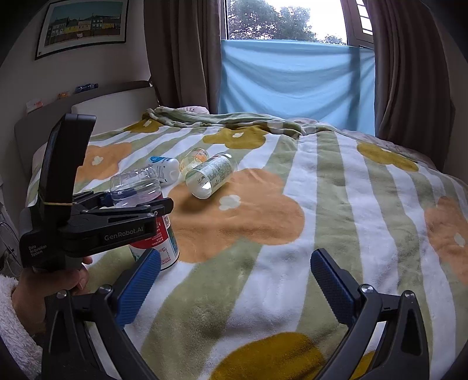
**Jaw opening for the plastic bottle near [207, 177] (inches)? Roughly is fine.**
Approximately 2 in.

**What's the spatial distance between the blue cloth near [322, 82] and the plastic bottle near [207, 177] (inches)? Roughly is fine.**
approx 42 in

